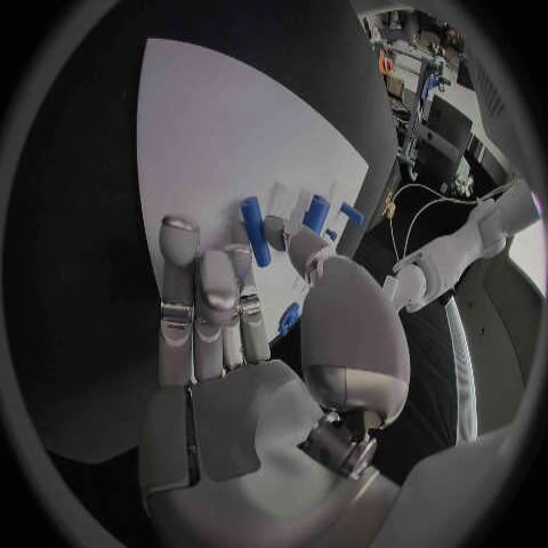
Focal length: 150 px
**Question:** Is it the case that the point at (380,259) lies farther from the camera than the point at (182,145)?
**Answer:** Yes

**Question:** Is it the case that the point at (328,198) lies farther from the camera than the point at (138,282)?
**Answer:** Yes

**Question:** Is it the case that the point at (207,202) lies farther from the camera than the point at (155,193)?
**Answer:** Yes

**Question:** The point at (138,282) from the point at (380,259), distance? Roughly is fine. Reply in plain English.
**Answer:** Straight line: 2.69 m.

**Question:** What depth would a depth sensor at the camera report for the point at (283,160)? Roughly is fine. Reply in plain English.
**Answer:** The point at (283,160) sits about 0.13 m away.

